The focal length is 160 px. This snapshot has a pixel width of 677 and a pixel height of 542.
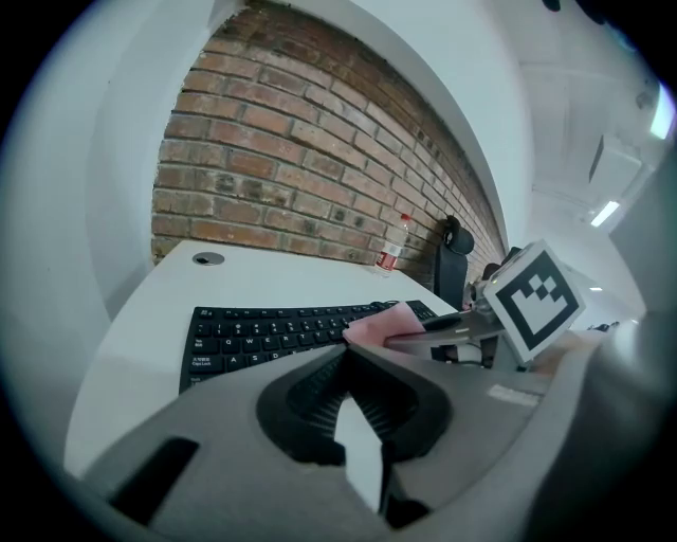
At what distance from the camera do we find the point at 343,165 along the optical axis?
41.7 centimetres

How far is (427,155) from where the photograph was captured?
1.739 feet

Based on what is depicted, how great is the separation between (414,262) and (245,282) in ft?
2.498

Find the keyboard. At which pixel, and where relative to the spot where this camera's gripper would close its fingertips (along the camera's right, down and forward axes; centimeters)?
(266, 333), offset (-8.9, 1.5, 4.4)

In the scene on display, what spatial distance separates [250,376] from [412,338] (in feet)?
0.495

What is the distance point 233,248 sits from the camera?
364 millimetres

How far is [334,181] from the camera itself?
1.403 feet

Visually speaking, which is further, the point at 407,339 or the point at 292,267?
the point at 292,267

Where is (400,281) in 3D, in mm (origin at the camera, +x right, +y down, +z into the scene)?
(225, 44, 590)

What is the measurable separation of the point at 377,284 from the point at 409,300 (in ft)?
0.355

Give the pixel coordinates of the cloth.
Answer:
(381, 321)

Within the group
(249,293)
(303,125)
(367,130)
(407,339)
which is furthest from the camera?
(367,130)

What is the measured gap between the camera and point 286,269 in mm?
367

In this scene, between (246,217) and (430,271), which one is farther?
(430,271)

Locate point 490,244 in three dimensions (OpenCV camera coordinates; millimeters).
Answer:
(1724, -297, 1447)

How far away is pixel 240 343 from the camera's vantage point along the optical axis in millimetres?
132

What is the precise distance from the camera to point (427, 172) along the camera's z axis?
1.874ft

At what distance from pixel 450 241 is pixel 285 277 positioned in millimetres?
736

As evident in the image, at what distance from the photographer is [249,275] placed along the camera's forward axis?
0.947ft
